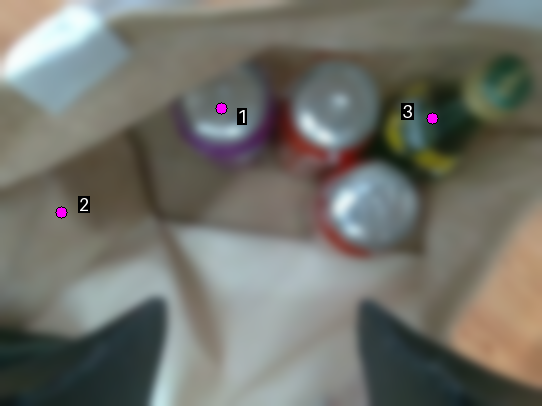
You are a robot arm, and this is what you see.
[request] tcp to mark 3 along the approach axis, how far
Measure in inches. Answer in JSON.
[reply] {"estimate_in": 5.5}
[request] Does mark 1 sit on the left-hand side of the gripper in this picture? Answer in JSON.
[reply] {"estimate": true}
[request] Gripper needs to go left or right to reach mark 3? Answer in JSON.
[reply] {"estimate": "right"}
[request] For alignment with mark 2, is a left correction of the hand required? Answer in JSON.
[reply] {"estimate": true}
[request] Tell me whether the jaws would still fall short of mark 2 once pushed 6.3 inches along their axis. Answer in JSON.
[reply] {"estimate": false}
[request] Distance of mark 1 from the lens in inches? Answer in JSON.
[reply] {"estimate_in": 10.2}
